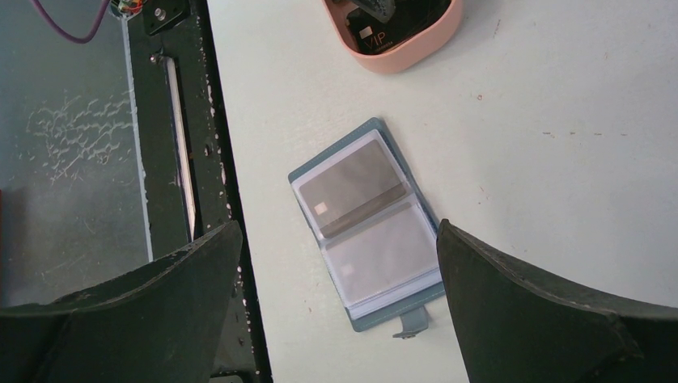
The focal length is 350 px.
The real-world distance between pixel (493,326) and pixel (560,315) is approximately 3.1 centimetres.
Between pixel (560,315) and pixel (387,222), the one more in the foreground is pixel (560,315).
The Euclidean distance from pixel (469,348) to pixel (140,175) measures 43.1 centimetres.
